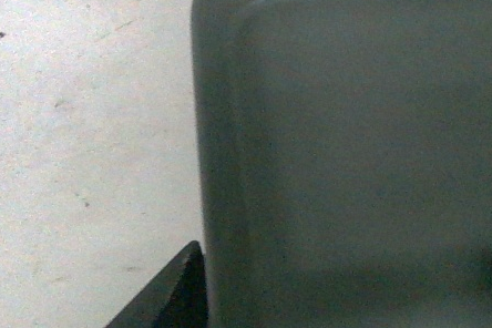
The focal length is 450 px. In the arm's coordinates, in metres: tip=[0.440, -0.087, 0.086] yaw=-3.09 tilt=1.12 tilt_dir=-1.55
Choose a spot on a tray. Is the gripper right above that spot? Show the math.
Tray: pixel (413, 95)
Spot straight below the gripper: (343, 258)
Error right in the picture ~ 0.025 m
Error up in the picture ~ 0.053 m
Picture right, in the arm's axes = (cos(yaw), sin(yaw)) = (cos(-3.09), sin(-3.09)) = (-0.999, -0.052)
Picture up, in the arm's axes = (-sin(yaw), cos(yaw)) = (0.052, -0.999)
Move = error right * picture right + error up * picture up = 0.025 * (-0.999, -0.052) + 0.053 * (0.052, -0.999) = (-0.022, -0.054) m
New position = tip + move = (0.440, -0.087) + (-0.022, -0.054) = (0.418, -0.141) m
Distance to move = sqrt((-0.022)**2 + (-0.054)**2) = 0.058 m
Lined up (within 0.02 m)? 0.058 >= 0.02, so no
